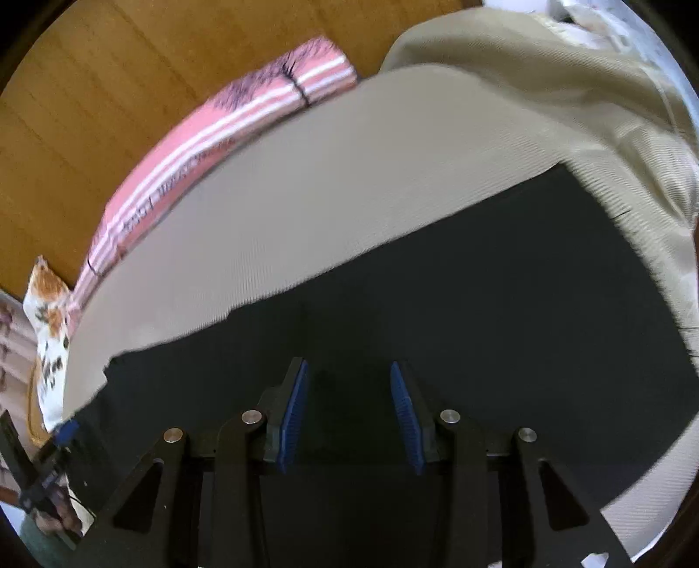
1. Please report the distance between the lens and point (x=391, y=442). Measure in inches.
about 4.4 in
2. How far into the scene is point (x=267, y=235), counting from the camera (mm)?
about 230 mm
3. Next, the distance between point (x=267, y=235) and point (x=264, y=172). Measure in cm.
about 11.8 cm
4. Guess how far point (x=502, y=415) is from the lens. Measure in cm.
about 10.0 cm
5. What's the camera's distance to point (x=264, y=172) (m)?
about 0.293 m
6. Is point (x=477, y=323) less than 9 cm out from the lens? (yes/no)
no
